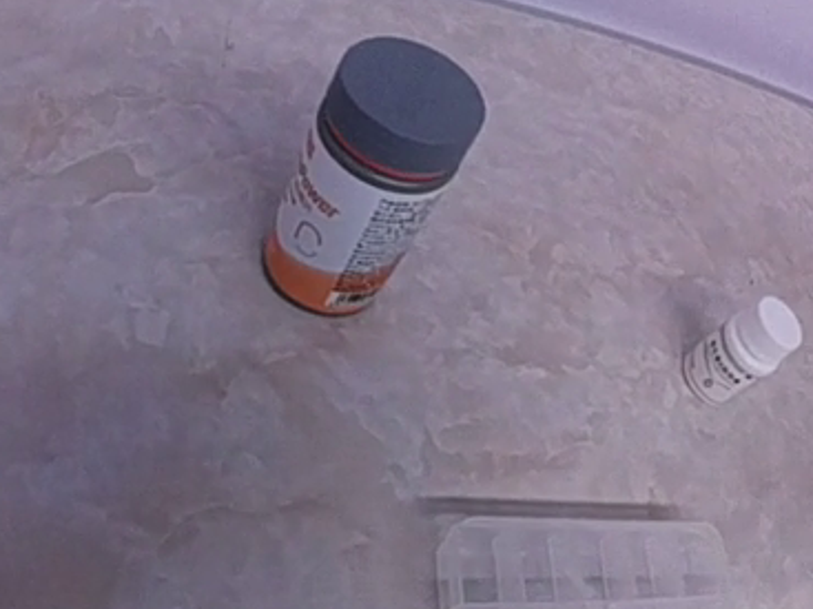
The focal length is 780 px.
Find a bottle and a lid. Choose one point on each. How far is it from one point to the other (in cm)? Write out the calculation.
Bottle: pixel (752, 344), depth: about 33.6 cm
Lid: pixel (406, 111), depth: about 23.5 cm
Gap in the image plane: about 17.8 cm
Depth gap = 33.6 - 23.5 = 10.1 cm
Straight-line distance = sqrt(gap in the image plane^2 + depth gap^2) = sqrt(17.8^2 + 10.1^2) = 20.5 cm
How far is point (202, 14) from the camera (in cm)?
38.5
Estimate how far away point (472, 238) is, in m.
0.369
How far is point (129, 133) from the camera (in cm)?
33.3
